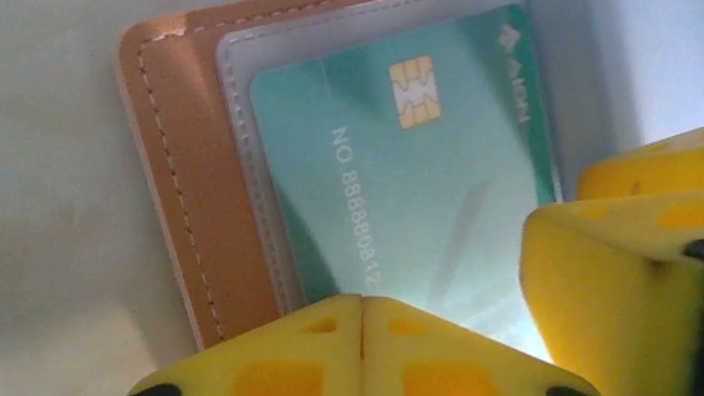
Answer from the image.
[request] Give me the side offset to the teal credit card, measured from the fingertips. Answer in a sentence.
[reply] It's 0.3 in right.
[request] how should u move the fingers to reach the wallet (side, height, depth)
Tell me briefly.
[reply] Should be 0.0 in left, 1.1 in up and 0.6 in forward.
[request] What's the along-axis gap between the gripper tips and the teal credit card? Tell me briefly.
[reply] Looks like 0.7 in.
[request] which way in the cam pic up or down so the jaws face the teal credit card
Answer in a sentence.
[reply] It has to go up to point at the teal credit card.
